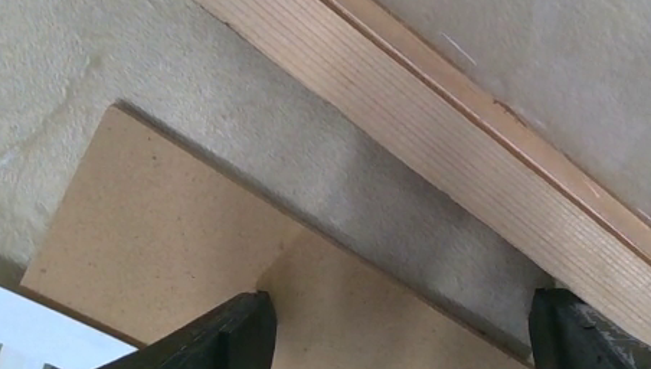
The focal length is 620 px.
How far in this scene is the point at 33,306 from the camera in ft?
0.551

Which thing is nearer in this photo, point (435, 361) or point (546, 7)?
point (546, 7)

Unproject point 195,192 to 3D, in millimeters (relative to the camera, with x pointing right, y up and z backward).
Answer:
(-29, -2, -152)

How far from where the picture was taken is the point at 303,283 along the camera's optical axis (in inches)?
6.02

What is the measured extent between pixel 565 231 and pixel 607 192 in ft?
0.043

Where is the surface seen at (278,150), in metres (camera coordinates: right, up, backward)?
(-0.010, 0.008, -0.146)

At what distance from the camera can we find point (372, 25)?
0.133 metres

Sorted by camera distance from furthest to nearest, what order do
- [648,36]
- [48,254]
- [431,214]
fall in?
[48,254], [431,214], [648,36]

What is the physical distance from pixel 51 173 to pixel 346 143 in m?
0.072

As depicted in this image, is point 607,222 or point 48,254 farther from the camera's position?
point 48,254

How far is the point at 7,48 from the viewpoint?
153mm

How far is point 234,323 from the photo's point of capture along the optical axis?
0.406ft

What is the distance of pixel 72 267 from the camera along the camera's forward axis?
6.51 inches

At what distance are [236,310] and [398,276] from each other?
0.040 meters

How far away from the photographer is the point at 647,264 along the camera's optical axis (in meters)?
0.131

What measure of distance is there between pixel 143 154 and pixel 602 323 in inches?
4.23

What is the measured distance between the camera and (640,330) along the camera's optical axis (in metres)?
0.138

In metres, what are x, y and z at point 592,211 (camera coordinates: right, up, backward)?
(0.060, -0.006, -0.132)

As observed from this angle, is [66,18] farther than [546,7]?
Yes

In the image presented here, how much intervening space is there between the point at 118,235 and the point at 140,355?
58mm

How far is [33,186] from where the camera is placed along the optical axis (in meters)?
0.163

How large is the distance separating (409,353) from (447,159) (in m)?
0.051

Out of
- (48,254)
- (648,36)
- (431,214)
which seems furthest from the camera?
(48,254)
